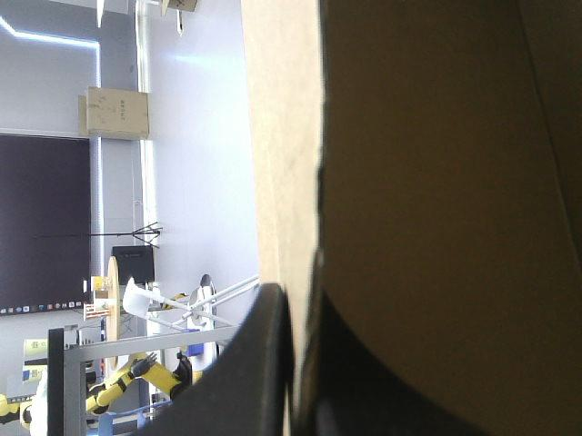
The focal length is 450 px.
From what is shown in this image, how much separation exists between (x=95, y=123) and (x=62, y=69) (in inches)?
26.80

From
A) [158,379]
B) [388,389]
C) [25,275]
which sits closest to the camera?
[388,389]

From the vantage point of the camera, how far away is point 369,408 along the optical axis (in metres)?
0.06

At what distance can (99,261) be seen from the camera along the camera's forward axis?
4060 millimetres

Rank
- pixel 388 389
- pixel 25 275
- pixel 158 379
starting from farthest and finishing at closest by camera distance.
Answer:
pixel 25 275 > pixel 158 379 > pixel 388 389

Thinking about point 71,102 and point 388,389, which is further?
point 71,102

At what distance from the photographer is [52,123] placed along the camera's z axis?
412.8 centimetres

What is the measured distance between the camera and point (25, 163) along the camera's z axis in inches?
155.21

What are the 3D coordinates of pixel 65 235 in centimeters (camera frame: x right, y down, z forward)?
(-194.7, 35.3, 397.1)

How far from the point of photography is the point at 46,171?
4009mm

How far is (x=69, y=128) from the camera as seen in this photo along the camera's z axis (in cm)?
419.0

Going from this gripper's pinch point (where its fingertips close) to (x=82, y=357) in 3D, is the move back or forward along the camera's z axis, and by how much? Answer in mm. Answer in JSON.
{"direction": "forward", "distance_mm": 1130}

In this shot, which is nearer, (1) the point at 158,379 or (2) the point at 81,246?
(1) the point at 158,379

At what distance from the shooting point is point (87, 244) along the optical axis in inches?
159.25

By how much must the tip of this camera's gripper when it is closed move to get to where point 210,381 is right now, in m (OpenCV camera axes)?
(-0.014, -0.001, -0.047)

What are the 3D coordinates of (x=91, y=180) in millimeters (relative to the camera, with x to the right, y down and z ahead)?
(-1810, -141, 4181)

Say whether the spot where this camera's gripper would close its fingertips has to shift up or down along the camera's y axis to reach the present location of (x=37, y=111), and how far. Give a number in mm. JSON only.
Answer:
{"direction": "up", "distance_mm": 793}

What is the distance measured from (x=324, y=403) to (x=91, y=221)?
14.517 ft

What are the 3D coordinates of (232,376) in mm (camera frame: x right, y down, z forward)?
(-9, 30, 74)

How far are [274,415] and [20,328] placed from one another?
432.6 cm

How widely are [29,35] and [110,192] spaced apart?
5.290ft

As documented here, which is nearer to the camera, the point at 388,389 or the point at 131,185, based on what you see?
the point at 388,389

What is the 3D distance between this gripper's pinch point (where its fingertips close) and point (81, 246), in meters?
4.32

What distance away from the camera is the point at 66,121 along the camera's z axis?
419.1 centimetres

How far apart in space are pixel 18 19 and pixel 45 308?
2.63m

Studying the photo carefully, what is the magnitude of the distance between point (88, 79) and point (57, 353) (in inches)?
149.19

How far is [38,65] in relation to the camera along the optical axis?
417.7cm
